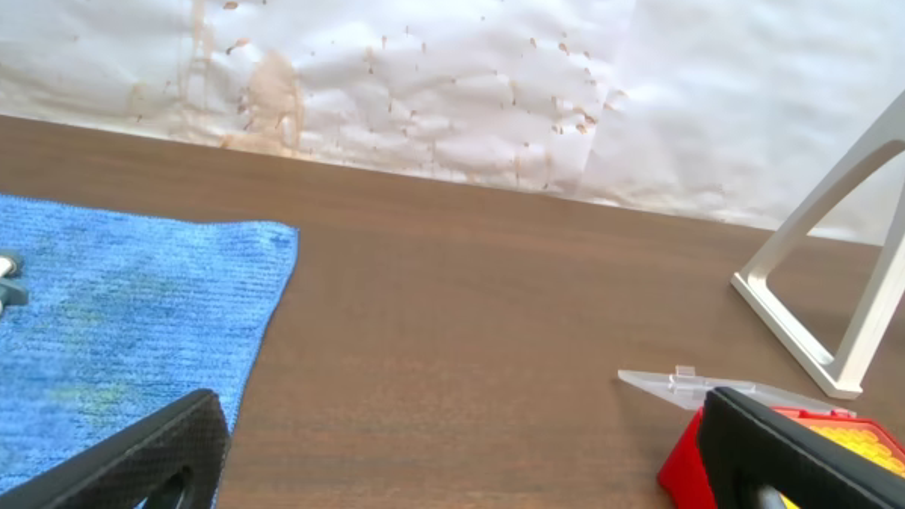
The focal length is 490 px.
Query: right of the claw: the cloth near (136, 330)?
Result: No
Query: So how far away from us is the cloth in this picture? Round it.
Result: Roughly 12 inches
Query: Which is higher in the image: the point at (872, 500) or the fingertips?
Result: The fingertips
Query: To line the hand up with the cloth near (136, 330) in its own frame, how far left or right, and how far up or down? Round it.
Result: Left by 8 inches; down by 5 inches
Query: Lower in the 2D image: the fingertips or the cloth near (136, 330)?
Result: The fingertips
